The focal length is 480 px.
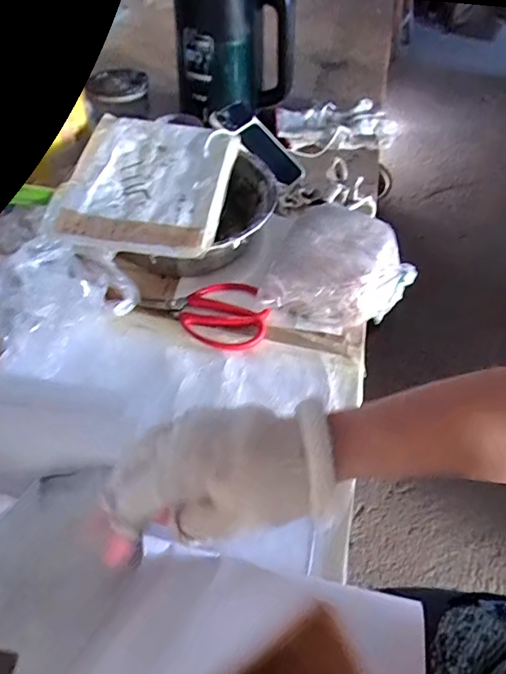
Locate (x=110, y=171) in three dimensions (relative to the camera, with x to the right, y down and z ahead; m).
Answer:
(-0.164, -0.190, 0.550)

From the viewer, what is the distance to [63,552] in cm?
33.4

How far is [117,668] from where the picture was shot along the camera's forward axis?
0.313 meters

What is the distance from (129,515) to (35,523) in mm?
112

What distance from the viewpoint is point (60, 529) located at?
34.0cm

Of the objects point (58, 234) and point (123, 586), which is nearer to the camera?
point (123, 586)

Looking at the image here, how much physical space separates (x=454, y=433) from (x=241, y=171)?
18.14 inches

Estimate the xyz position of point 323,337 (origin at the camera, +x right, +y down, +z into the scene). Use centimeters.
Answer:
(7.6, 0.0, 51.7)

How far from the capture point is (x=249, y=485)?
26.2cm

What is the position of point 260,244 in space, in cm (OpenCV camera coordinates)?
(0.9, -12.2, 62.9)

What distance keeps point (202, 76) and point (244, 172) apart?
21.2 cm

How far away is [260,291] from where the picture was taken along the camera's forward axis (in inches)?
20.88

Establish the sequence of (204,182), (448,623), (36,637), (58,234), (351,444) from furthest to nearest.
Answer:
(204,182), (58,234), (448,623), (36,637), (351,444)

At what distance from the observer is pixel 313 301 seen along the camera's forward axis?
0.503 metres

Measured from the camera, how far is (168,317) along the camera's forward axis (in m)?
0.526

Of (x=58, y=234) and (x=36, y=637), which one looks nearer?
(x=36, y=637)

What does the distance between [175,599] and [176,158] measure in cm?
47.3

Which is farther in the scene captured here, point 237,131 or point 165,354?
point 237,131

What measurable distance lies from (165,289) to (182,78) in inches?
15.49

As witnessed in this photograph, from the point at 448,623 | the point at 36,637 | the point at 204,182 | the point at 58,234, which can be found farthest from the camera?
the point at 204,182

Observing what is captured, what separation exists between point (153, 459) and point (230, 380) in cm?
20.3

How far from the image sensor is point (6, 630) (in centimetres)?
30.4

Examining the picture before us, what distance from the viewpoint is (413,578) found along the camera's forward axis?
39.49 inches
